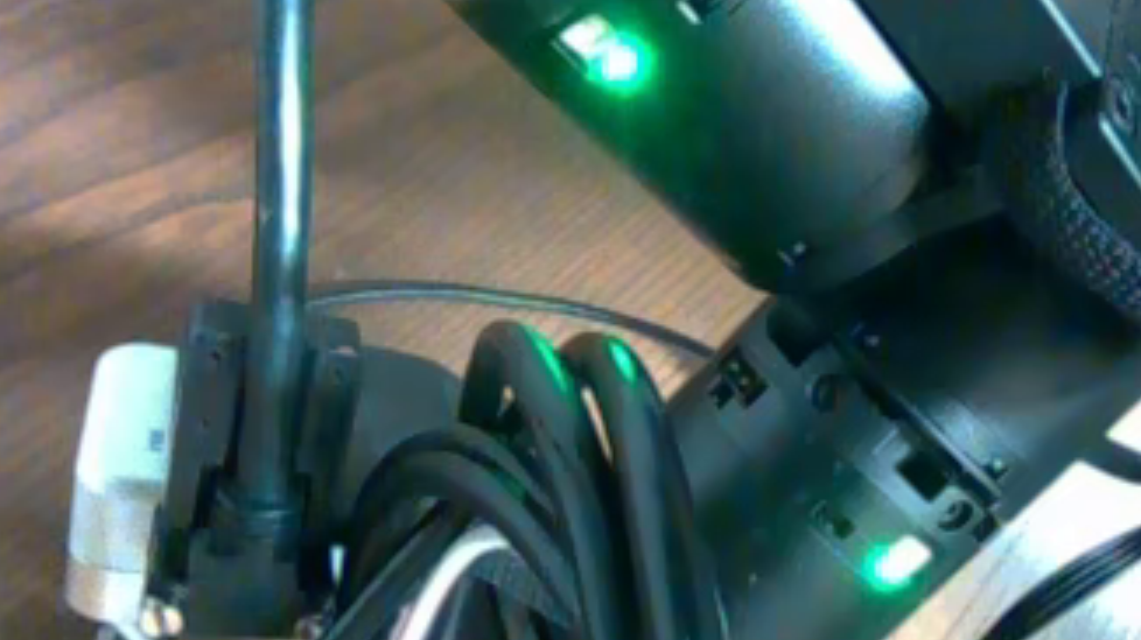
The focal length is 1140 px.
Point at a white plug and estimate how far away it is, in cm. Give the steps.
Position in the image: (134, 379)
Opposite edges: (102, 621), (137, 343)
Span in pixels = √((137 - 102)² + (621 - 343)²) = 280 px
Actual span ≈ 3.9 cm
Distance = focal length × actual span / span in pixels = 1140 × 3.9 / 280 = 15.9 cm
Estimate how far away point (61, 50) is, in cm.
32.2
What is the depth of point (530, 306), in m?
0.380
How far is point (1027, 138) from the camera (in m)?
0.135
